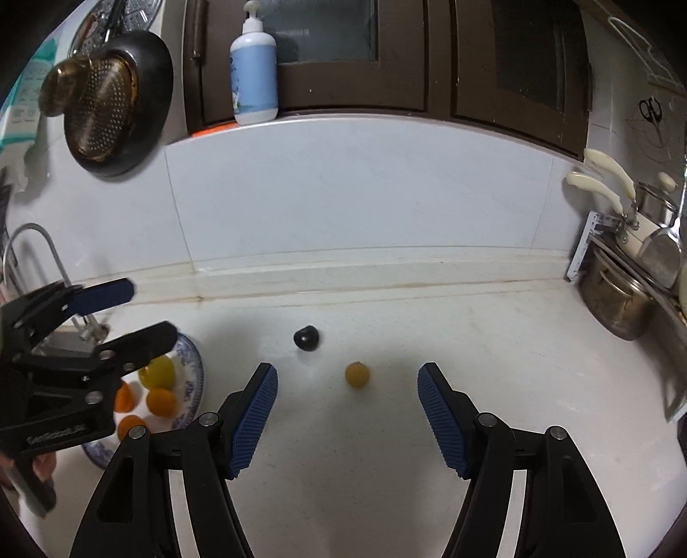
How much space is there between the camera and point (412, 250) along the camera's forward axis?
384 mm

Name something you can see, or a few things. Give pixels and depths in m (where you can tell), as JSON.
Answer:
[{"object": "yellow fruit", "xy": [158, 371], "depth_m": 0.227}, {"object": "strainer", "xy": [112, 103]}, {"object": "soap bottle", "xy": [254, 73]}, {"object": "small dark round fruit", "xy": [306, 338], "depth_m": 0.296}, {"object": "steel pot", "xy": [618, 301]}, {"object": "faucet", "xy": [53, 247]}]

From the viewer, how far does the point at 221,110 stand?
0.930 ft

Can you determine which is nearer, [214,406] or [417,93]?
[214,406]

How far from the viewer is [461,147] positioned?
0.290m

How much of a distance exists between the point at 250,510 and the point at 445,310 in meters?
0.343

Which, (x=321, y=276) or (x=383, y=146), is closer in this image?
(x=383, y=146)

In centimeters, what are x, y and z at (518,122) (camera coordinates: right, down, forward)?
(29.6, -29.9, 31.1)

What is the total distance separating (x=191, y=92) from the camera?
252 millimetres

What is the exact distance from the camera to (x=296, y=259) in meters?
0.376

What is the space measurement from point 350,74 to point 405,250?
27.8 centimetres

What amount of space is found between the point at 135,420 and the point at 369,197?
38.2 cm

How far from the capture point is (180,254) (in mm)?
350

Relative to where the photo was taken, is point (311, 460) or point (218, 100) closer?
point (311, 460)

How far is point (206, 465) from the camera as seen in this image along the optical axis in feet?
0.172

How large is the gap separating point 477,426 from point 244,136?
1.139 feet

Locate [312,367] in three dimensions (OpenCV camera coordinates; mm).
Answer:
(-39, 81, 289)

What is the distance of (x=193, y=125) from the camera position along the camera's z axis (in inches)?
11.24
